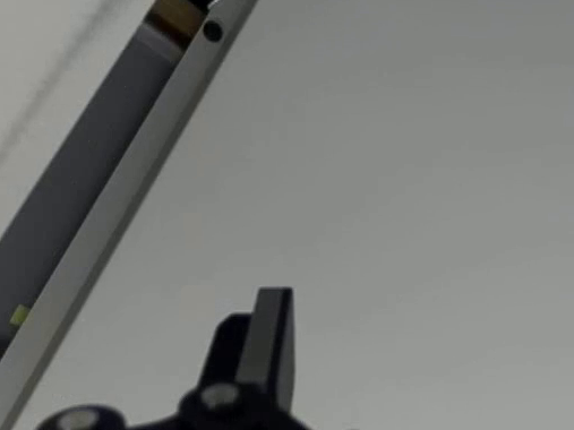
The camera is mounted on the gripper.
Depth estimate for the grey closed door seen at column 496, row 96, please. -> The range from the camera to the grey closed door seen at column 496, row 96 is 67.8 cm.
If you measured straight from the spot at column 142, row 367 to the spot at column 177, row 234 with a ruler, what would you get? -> Measured point to point, the spot at column 142, row 367 and the spot at column 177, row 234 are 8.8 cm apart.
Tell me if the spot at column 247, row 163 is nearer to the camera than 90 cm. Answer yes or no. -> Yes.
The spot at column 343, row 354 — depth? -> Relative to the camera, the spot at column 343, row 354 sits at a depth of 57.8 cm.
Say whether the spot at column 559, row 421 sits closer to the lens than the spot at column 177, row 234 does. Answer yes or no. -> No.
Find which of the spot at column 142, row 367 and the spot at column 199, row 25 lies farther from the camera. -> Of the spot at column 142, row 367 and the spot at column 199, row 25, the one farther from the camera is the spot at column 199, row 25.
